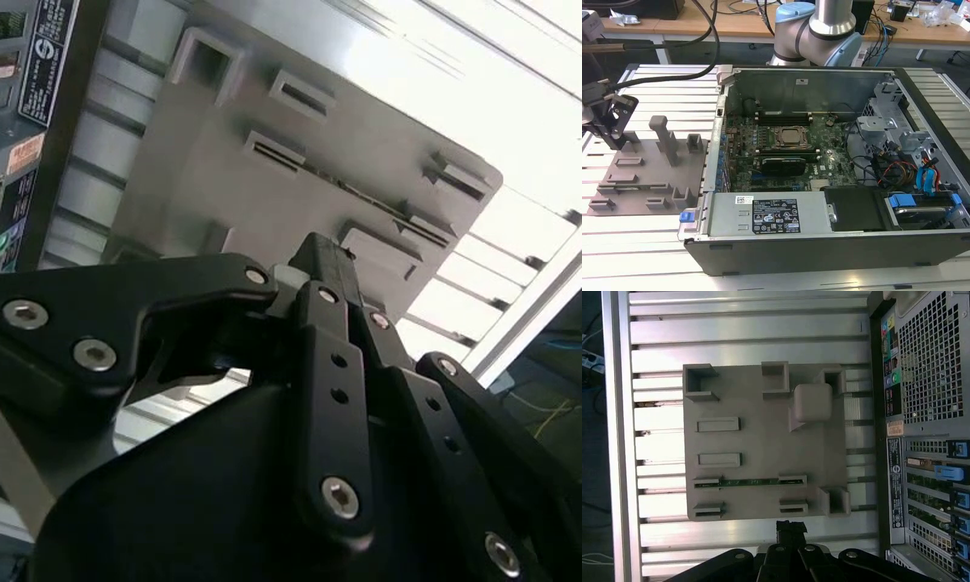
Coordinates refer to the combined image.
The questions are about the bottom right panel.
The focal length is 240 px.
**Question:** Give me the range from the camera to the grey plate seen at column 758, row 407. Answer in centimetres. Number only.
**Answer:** 32.2

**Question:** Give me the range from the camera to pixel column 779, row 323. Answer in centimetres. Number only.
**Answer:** 33.0

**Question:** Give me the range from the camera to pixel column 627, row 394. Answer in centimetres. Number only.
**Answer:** 32.6

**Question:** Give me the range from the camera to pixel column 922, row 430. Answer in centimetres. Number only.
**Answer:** 24.3

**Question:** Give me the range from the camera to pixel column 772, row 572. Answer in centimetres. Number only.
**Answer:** 9.5

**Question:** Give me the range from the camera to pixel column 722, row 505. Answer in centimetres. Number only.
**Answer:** 31.7

